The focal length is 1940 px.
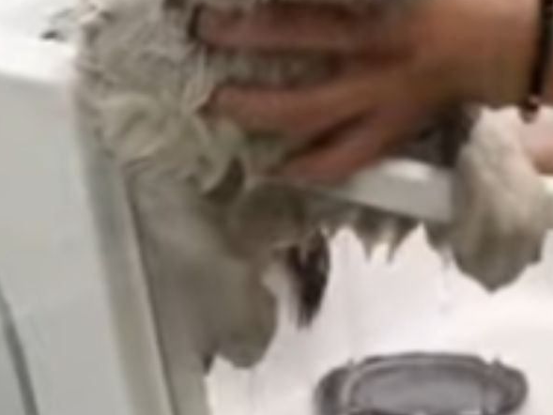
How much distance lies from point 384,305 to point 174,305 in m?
0.16

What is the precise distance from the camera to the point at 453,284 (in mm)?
890

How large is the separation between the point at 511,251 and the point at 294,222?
8cm

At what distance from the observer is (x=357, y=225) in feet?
2.40

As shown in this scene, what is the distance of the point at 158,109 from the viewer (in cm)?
70

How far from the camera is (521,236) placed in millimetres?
696

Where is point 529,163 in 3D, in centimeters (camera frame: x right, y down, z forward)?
(9, -2, 71)

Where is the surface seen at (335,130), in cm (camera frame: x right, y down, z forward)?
(2, -3, 69)

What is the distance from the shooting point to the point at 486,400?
3.24 feet

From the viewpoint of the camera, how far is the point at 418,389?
979mm

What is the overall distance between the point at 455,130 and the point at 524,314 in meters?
0.32

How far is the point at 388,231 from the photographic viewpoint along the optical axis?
2.41 feet

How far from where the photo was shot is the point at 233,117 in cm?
70

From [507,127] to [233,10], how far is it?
0.11 meters

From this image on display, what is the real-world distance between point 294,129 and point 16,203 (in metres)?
0.13

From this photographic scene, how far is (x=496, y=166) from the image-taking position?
69 centimetres

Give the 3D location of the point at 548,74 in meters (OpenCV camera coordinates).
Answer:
(0.10, -0.05, 0.70)

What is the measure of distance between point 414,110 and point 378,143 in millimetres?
18
